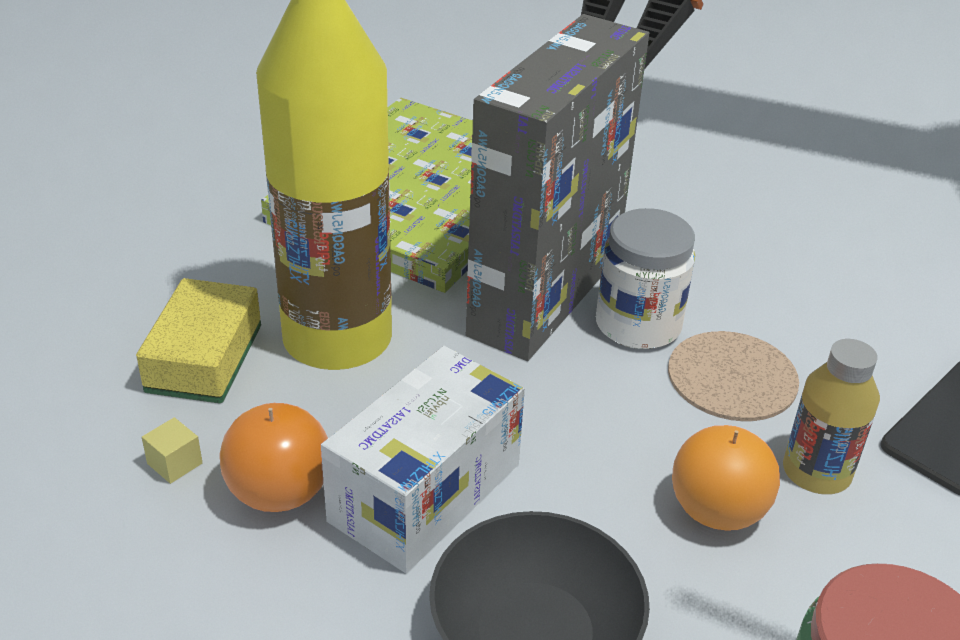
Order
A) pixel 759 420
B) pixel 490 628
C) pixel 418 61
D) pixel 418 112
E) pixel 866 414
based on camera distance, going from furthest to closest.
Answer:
pixel 418 61, pixel 418 112, pixel 759 420, pixel 866 414, pixel 490 628

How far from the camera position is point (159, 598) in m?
0.723

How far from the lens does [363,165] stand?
790 mm

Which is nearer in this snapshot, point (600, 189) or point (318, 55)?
point (318, 55)

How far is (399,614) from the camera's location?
0.719m

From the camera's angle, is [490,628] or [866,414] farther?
[866,414]

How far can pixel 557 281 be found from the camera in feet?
2.960

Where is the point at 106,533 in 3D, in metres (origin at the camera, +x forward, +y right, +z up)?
(0.761, -0.247, -0.141)

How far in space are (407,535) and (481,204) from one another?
256 millimetres

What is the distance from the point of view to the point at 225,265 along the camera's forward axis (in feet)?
3.260

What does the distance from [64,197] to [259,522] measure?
45.2 cm

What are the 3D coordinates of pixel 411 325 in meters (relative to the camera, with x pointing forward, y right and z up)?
(0.939, -0.056, -0.004)

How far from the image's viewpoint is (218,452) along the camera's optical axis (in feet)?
2.696

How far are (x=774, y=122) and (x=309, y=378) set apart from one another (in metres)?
0.611

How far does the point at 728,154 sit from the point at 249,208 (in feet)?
1.575

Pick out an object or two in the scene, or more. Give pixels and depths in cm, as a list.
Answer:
- box (422, 456): 72.2 cm
- jar (645, 278): 87.4 cm

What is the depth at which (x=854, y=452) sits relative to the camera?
78.7cm

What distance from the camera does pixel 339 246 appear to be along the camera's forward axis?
2.694 ft
